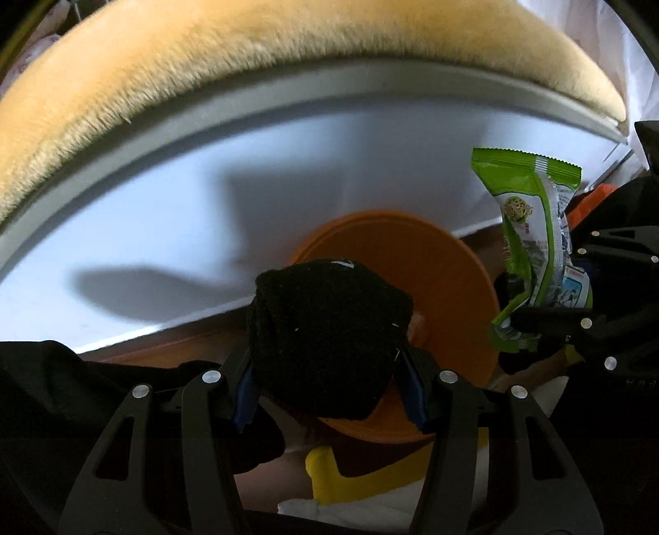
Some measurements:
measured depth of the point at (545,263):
10.8 cm
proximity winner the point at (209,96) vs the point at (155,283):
The point at (209,96)
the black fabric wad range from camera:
8.4 cm
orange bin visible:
Yes
